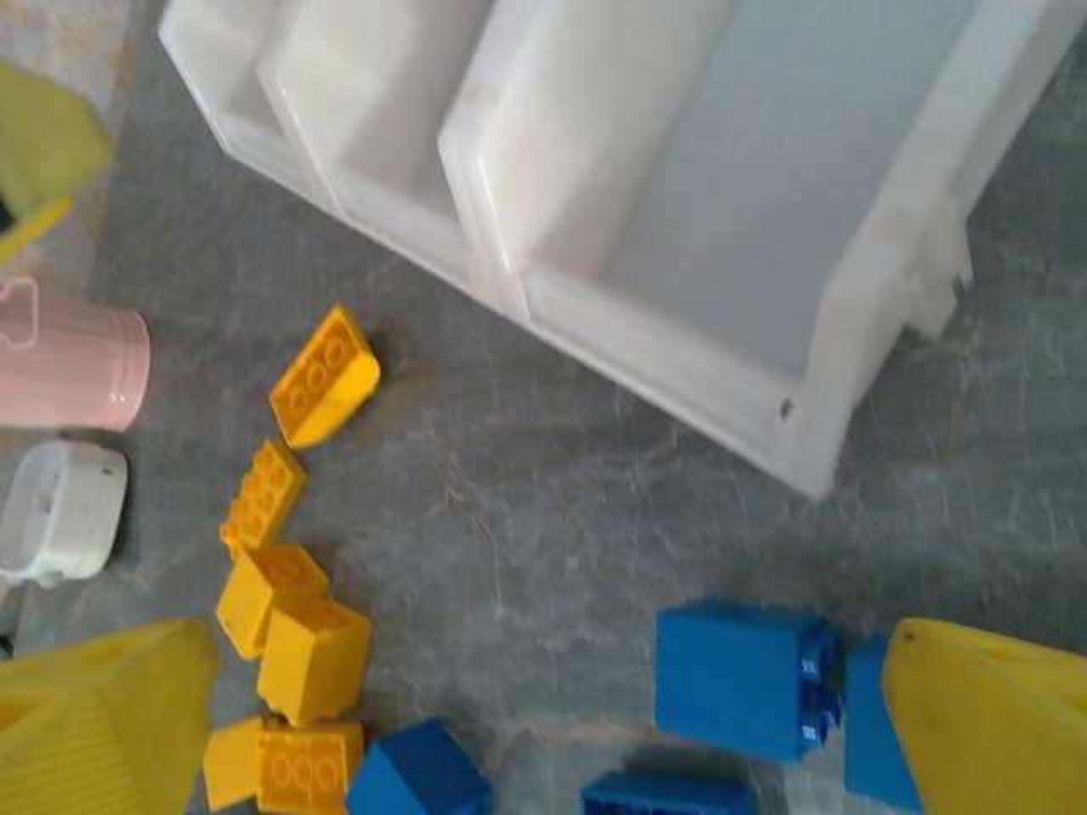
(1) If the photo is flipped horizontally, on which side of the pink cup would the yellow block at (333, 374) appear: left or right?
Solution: left
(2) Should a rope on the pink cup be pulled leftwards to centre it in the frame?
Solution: no
